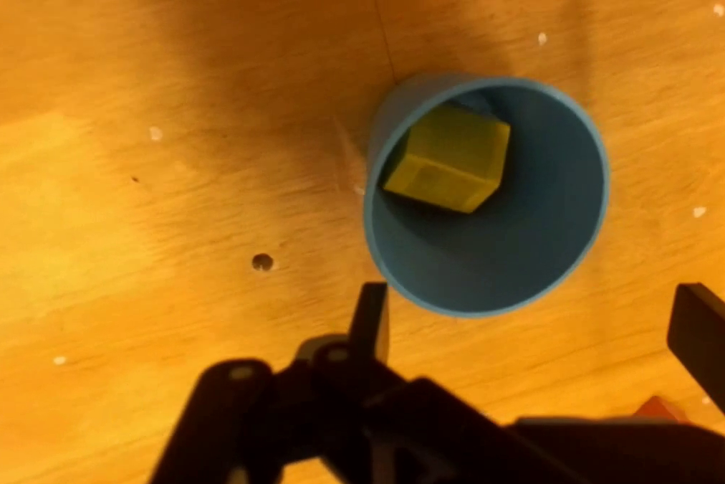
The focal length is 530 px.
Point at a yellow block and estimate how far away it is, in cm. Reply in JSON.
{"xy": [450, 157], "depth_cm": 19.0}
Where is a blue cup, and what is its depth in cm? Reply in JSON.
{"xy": [559, 223], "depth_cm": 18.6}
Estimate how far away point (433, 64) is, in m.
0.221
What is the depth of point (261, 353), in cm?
26.4
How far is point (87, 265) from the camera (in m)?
0.226
